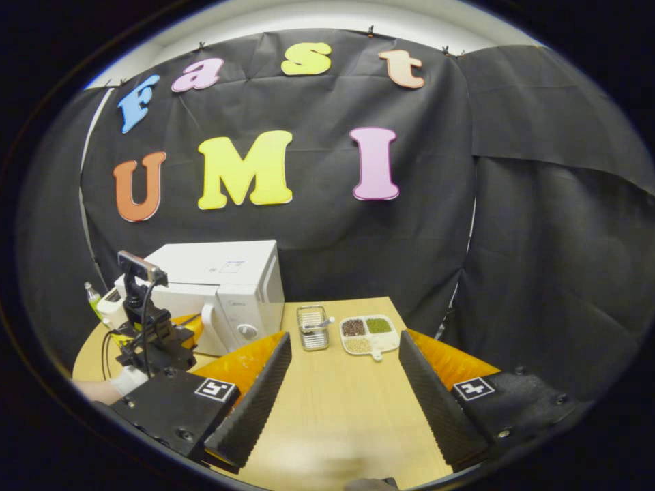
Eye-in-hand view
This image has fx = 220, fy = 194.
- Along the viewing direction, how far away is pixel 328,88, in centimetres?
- 58.9cm
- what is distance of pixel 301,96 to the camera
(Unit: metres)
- 0.597m
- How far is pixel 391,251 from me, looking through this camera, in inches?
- 31.3in
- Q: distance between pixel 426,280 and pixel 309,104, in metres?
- 0.904m
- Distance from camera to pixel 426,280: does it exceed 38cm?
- yes
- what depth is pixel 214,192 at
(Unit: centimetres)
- 67.7cm
